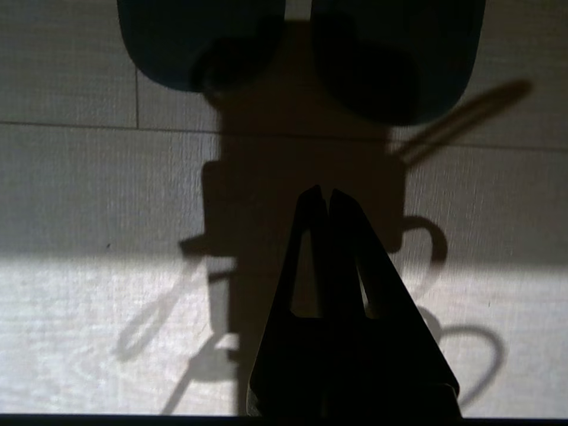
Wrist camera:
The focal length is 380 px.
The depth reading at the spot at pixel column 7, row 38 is 0.188 m.
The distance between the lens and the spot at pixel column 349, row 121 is 0.206 m.
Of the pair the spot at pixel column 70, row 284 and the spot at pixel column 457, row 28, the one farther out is the spot at pixel column 70, row 284.
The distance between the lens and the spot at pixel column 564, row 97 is 0.212 m.
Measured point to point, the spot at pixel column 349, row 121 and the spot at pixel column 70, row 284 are 0.179 m apart.
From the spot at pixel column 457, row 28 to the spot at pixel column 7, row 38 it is 0.220 m.
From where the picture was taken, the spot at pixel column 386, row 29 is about 0.185 m away.
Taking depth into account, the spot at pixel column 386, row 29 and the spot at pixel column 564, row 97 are 0.116 m apart.
